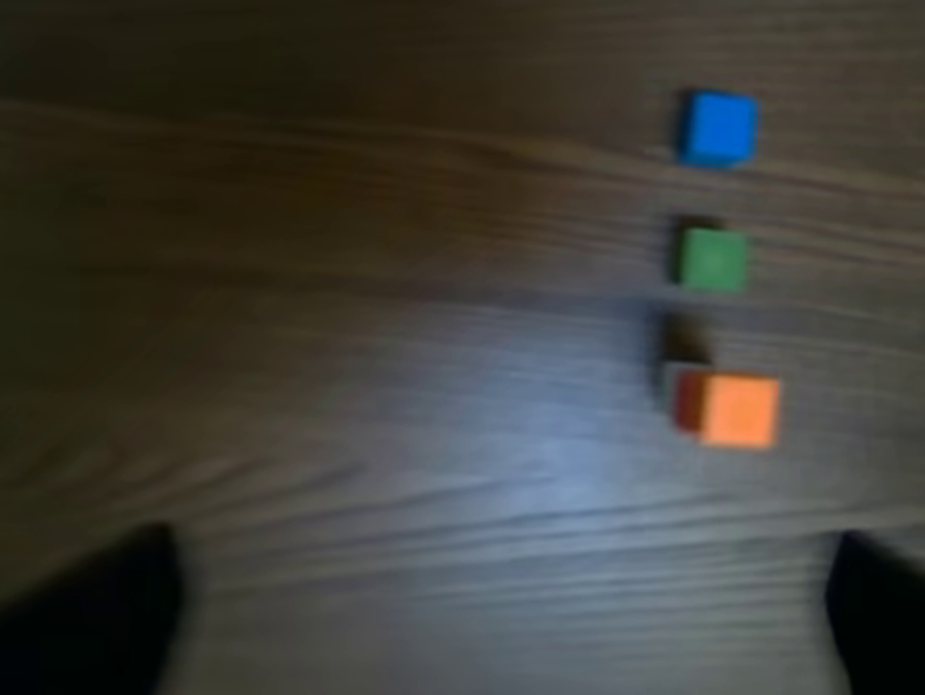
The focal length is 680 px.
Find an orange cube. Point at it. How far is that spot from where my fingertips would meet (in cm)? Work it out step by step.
Where the fingertips would meet: at (497, 570), depth ≈ 9.6 cm
Orange cube: at (741, 400), depth ≈ 25.6 cm
Forward = object depth - fingertip depth = 25.6 - 9.6 = 16.0 cm
Right of the fingertips ≈ 9.3 cm
Down from the fingertips ≈ -0.5 cm
Total distance = √(forward² + right² + down²) = √(16.0² + 9.3² + (-0.5)²) = 18.5 cm
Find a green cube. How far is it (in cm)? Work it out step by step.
Position in the image: (712, 264)
Opposite edges: (680, 256), (745, 262)
Size in pixels = √((745 - 680)² + (262 - 256)²) = 65 px
Physical size ≈ 2.9 cm
Depth = focal length × physical size / size in pixels = 680 × 2.9 / 65 = 30.3 cm
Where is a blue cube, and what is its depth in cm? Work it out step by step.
Position in the image: (723, 116)
Opposite edges: (714, 165), (726, 95)
Size in pixels = √((726 - 714)² + (165 - 95)²) = 71 px
Physical size ≈ 3.1 cm
Depth = focal length × physical size / size in pixels = 680 × 3.1 / 71 = 29.7 cm
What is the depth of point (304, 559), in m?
0.330
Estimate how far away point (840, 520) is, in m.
0.333
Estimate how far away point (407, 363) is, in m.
0.327
